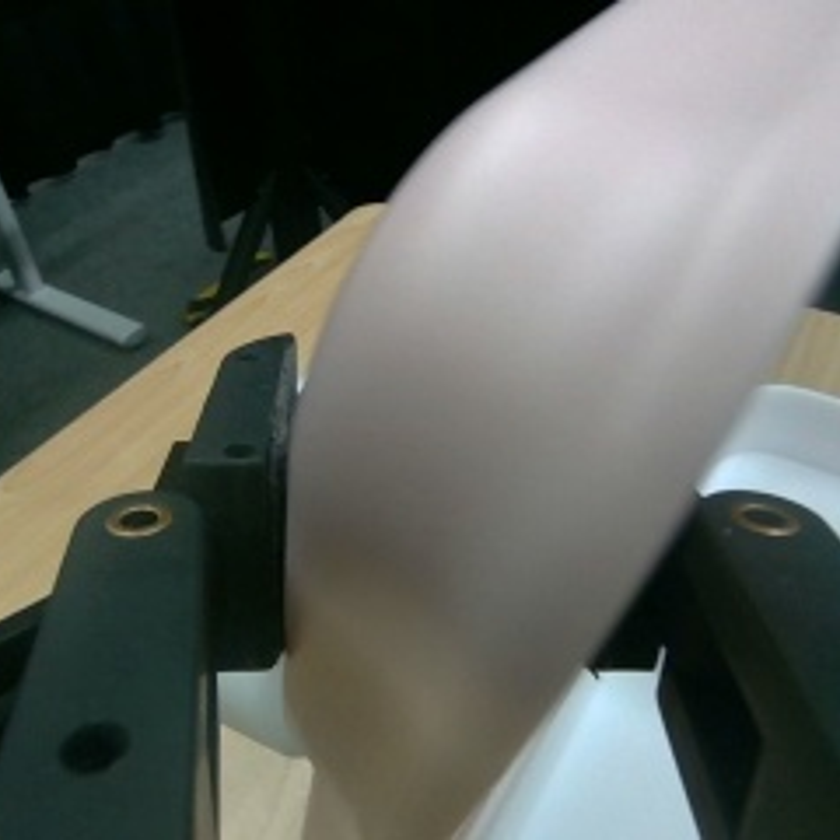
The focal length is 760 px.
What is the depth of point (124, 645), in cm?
6.0
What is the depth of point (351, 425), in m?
0.072
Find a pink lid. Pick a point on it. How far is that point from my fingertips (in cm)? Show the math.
Where the fingertips would meet: at (387, 387), depth ~ 10.8 cm
Pink lid: at (558, 383), depth ~ 6.2 cm
Forward = object depth - fingertip depth = 6.2 - 10.8 = -4.6 cm
Right of the fingertips ~ 1.2 cm
Down from the fingertips ~ 0.2 cm
Straight-line distance = sqrt(forward**2 + right**2 + down**2) = sqrt((-4.6)**2 + 1.2**2 + 0.2**2) = 4.8 cm
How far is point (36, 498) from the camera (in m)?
0.430
